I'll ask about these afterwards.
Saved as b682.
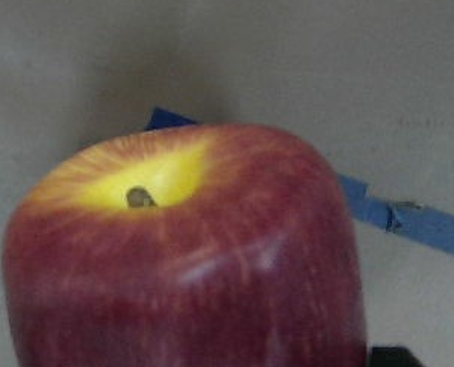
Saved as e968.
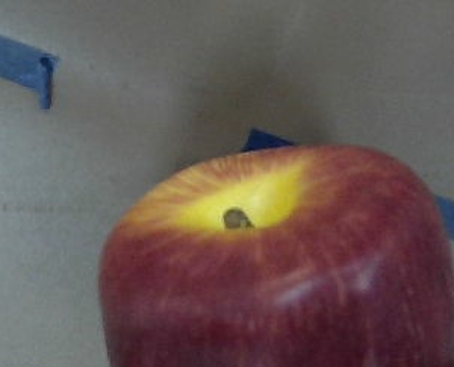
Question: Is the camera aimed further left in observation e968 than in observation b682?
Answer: Yes

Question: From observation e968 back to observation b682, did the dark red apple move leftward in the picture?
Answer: Yes

